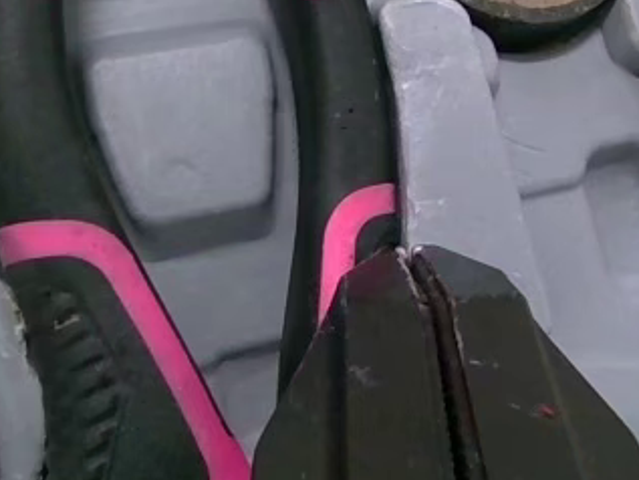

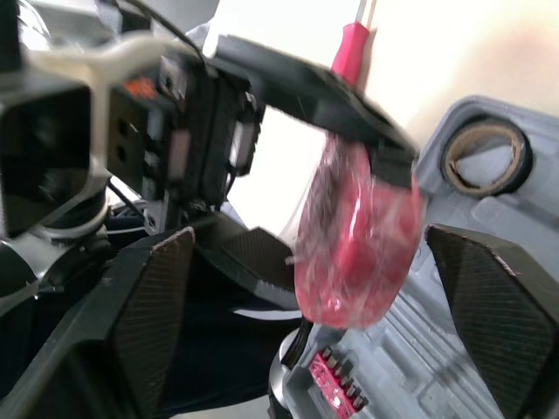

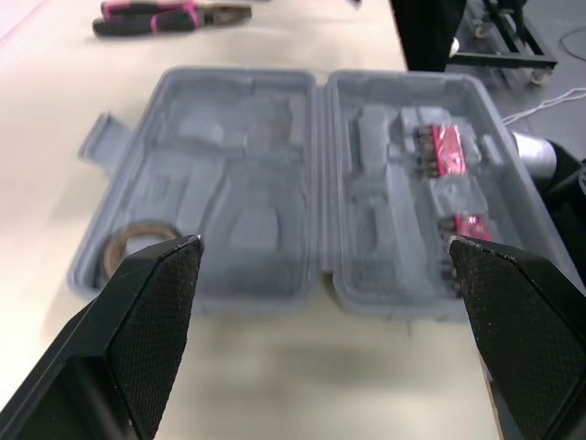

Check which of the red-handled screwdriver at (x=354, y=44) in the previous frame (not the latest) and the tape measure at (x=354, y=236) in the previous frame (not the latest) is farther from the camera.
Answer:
My answer is the red-handled screwdriver.
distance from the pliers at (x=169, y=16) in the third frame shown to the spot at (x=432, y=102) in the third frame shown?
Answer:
Roughly 26.6 centimetres in a straight line.
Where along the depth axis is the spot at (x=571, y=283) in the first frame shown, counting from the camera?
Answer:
Around 11.9 centimetres.
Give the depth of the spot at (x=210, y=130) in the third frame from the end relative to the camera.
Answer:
The camera is 11.3 centimetres from the spot at (x=210, y=130) in the third frame from the end.
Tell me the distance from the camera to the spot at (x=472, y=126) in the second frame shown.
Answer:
Estimated at 18.8 centimetres.
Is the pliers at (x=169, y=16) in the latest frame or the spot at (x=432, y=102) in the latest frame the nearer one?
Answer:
The spot at (x=432, y=102) in the latest frame, by the look of it.
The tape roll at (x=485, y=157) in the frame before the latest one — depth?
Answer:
It's 18.4 centimetres away.
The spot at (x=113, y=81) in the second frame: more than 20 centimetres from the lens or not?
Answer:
nope
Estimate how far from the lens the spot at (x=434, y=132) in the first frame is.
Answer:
11.0 centimetres from the camera.
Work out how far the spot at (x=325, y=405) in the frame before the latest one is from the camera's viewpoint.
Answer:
About 25.8 centimetres.
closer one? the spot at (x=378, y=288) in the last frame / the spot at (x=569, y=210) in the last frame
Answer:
It looks like the spot at (x=378, y=288) in the last frame is nearer.
